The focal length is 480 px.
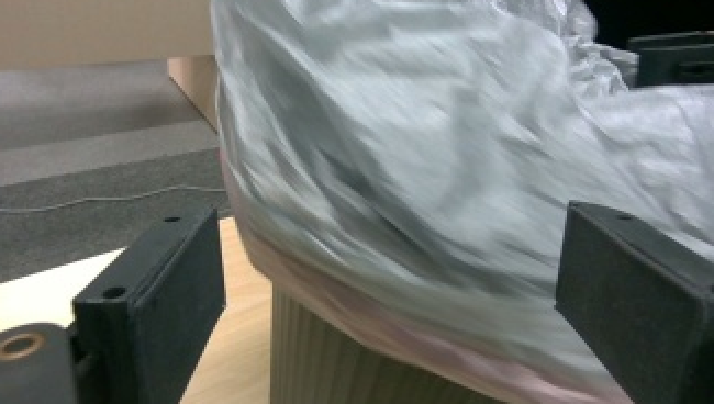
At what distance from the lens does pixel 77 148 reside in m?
1.577

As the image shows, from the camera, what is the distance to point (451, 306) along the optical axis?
0.149 meters

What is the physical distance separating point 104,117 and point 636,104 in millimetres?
1919

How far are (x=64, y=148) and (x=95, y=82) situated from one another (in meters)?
0.515

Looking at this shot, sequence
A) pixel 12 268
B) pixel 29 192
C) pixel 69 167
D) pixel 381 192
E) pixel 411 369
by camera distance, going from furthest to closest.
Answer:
pixel 69 167, pixel 29 192, pixel 12 268, pixel 411 369, pixel 381 192

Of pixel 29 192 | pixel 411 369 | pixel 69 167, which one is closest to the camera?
pixel 411 369

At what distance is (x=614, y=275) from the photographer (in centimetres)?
8.2

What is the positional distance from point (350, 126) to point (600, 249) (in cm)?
8.6

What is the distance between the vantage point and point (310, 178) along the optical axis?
0.156m

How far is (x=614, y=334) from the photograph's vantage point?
3.25 inches

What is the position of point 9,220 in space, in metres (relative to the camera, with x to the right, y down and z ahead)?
(-0.933, 0.050, 1.265)

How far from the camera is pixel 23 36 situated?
1262 millimetres

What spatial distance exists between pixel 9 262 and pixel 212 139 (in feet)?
2.605

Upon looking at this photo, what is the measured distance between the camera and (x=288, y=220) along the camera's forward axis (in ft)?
0.512

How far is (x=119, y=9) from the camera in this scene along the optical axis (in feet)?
4.496

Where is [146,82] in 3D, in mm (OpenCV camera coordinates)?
(-910, -517, 2038)

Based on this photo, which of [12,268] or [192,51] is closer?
[12,268]

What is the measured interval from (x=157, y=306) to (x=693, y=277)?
0.258 ft

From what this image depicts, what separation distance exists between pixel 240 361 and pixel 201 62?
1611 millimetres

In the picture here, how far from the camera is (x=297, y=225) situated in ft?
0.509

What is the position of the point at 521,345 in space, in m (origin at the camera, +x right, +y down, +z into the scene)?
(0.051, 0.045, 0.149)

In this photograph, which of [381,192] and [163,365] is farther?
[381,192]
